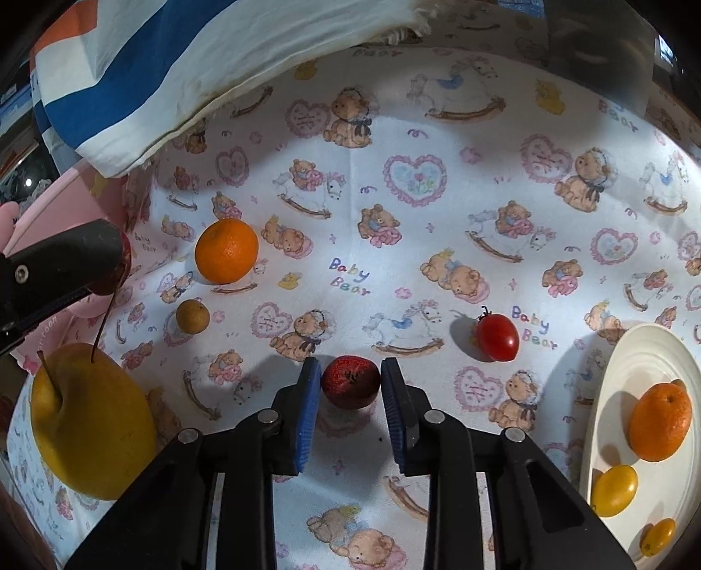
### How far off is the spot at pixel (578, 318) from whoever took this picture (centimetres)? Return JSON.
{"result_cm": 13.9}

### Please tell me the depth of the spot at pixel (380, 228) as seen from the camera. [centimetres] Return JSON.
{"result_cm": 17.1}

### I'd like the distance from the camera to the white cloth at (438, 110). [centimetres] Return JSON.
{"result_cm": 10.3}

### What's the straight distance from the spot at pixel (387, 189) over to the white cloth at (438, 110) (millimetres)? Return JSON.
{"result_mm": 57}

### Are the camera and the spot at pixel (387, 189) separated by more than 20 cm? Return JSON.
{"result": false}

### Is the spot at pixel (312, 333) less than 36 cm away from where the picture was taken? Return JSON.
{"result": true}

